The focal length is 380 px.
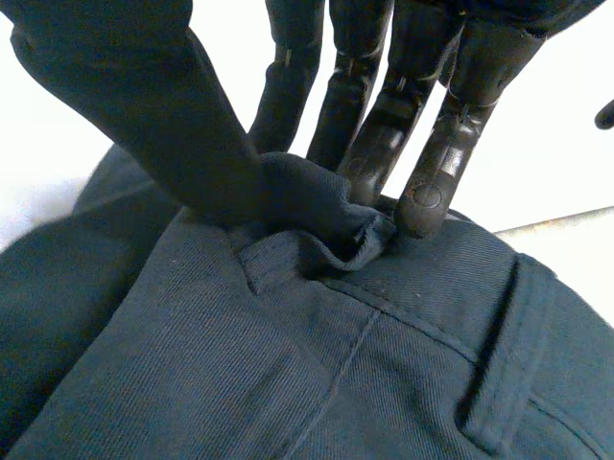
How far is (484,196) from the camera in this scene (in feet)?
2.518

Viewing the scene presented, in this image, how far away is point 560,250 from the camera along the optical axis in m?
0.730

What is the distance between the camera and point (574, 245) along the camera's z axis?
722mm

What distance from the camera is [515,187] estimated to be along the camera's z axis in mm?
738

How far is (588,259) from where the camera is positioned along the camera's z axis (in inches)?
27.21

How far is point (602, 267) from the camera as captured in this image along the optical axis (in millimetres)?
668

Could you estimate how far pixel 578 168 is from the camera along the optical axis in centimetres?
68.1

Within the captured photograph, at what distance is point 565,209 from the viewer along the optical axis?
29.86 inches

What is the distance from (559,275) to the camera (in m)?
0.703
